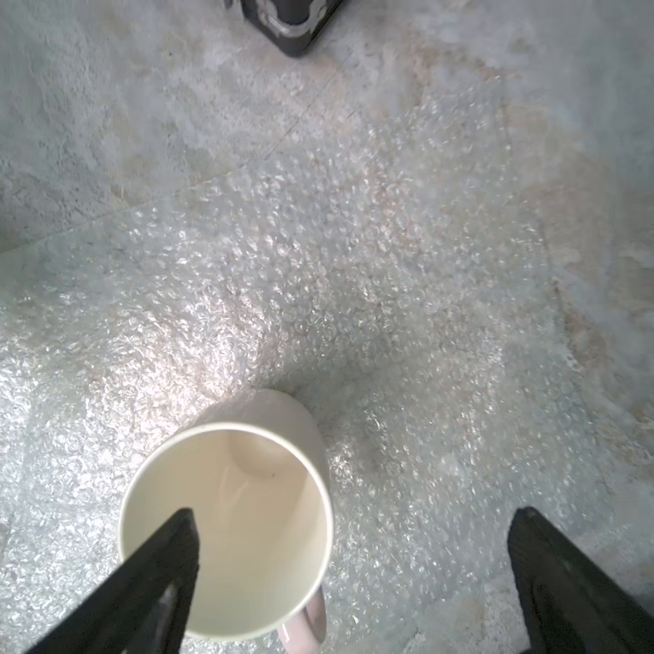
| the bubble wrap at (342,276) offset from the gripper tips along pointing direction (mm) | 167 |
| the bubble wrap at (342,276) lateral displacement relative to the gripper (mm) | 4 to the left |
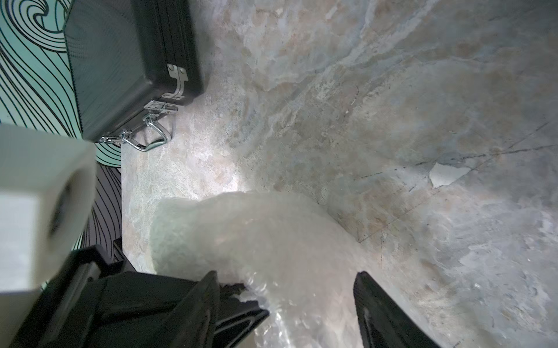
| the black case at (126,38) offset from the gripper tips along pointing direction (mm) | 208 |
| the black case at (126,38) lateral displacement relative to the gripper (mm) | 188 to the left |
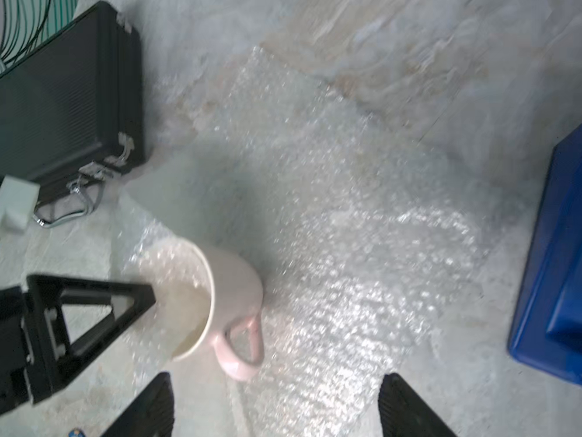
| the black case at (59,115) offset from the gripper tips along pointing direction (mm) | 337 |
| the bubble wrap at (362,224) lateral displacement relative to the gripper (mm) | 80 to the right |
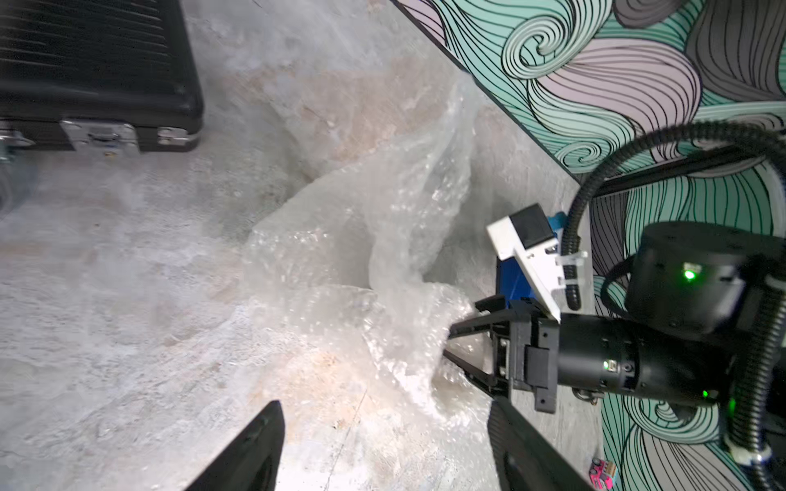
| the black case at (99,82) offset from the gripper tips along pointing direction (mm) | 104 |
| the black case at (99,82) lateral displacement relative to the gripper (mm) | 151 to the left |
